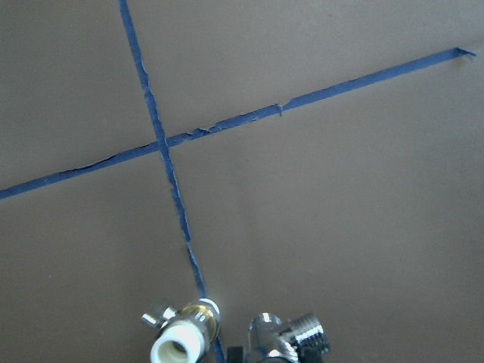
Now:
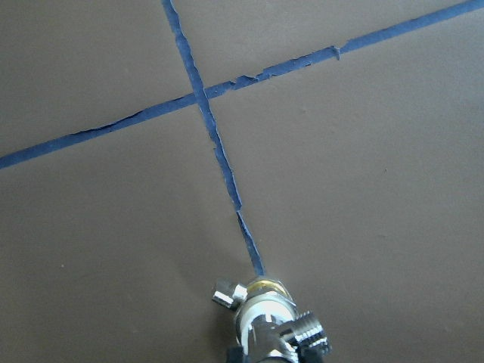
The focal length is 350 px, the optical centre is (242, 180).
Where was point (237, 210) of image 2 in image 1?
[187, 242]
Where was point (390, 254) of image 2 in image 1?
[315, 289]
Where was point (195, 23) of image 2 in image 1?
[161, 82]
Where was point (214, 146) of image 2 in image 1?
[171, 187]
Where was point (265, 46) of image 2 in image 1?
[218, 103]
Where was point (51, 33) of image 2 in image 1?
[47, 89]
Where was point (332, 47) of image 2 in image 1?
[276, 105]
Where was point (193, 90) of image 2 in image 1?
[156, 139]
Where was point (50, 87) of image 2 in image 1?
[45, 133]
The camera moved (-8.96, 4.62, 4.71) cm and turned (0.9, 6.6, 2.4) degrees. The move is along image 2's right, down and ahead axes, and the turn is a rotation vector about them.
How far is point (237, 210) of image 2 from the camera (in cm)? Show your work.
Match in image 1: (187, 242)
Lens distortion: small
With the camera's turn undone = (187, 242) rotated by (-0.9, -6.6, -2.4) degrees = (147, 252)
Parallax in x = 147 - 237 = -90 px
Pixels from centre = 147 - 242 = -95 px
Depth = (focal length * move right - pixels from centre * move ahead) / parallax = (350 * (-8.96) - (-95) * 4.71) / (-90) = (-3136 - (-447.45)) / (-90) = -2688.55 / (-90) = 29.9 cm
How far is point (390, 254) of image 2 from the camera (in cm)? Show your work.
Match in image 1: (315, 289)
Lens distortion: small
With the camera's turn undone = (315, 289) rotated by (-0.9, -6.6, -2.4) degrees = (279, 291)
Parallax in x = 279 - 390 = -111 px
Pixels from centre = 279 - 242 = 37 px
Depth = (focal length * move right - pixels from centre * move ahead) / parallax = (350 * (-8.96) - 37 * 4.71) / (-111) = (-3136 - 174.27) / (-111) = -3310.27 / (-111) = 29.8 cm
